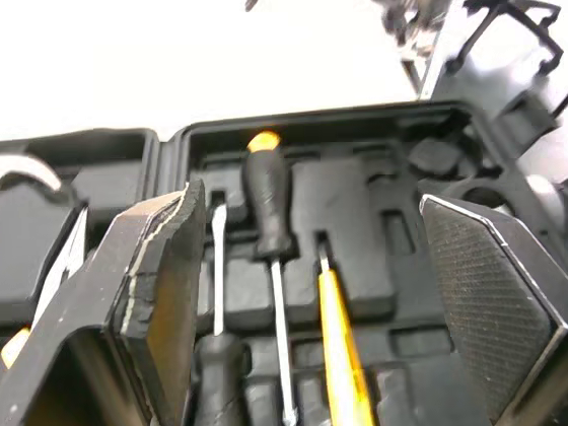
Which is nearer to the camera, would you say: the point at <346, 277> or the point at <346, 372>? The point at <346, 372>
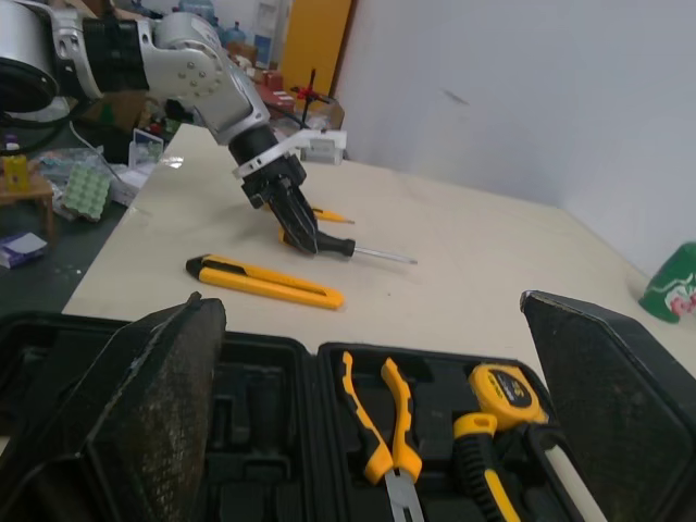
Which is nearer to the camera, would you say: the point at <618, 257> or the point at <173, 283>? The point at <173, 283>
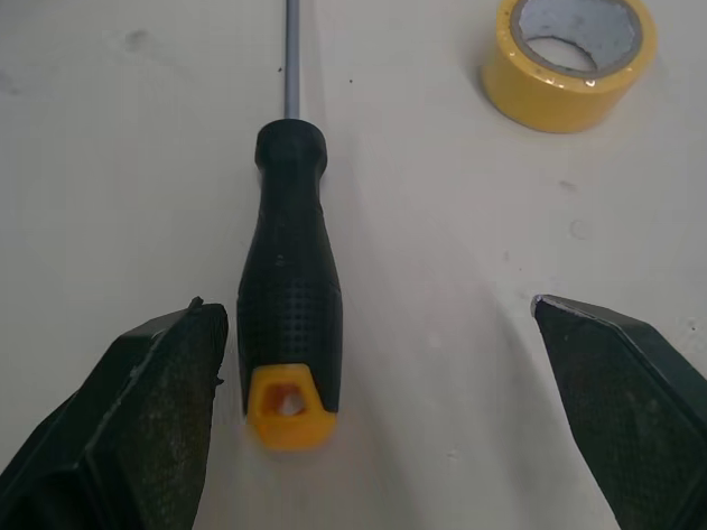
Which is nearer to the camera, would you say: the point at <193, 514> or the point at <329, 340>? The point at <193, 514>
